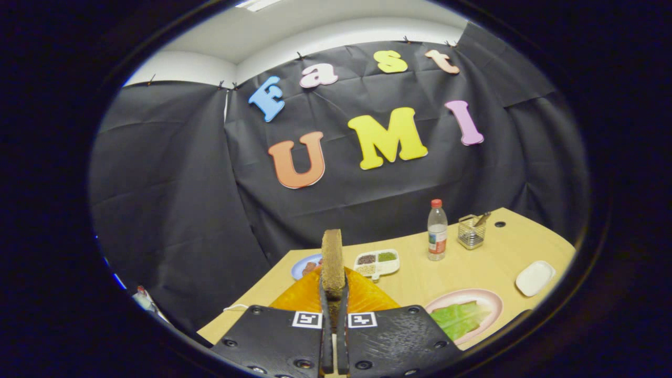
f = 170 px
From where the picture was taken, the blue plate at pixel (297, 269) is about 58.8 centimeters away.
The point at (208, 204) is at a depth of 67.1 centimeters.
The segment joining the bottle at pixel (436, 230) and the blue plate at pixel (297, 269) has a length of 53.1 centimeters.
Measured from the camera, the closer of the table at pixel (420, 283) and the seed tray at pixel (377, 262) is the table.
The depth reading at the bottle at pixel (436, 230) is 44.5 centimeters.
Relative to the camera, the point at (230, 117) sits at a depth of 85.3 centimeters.
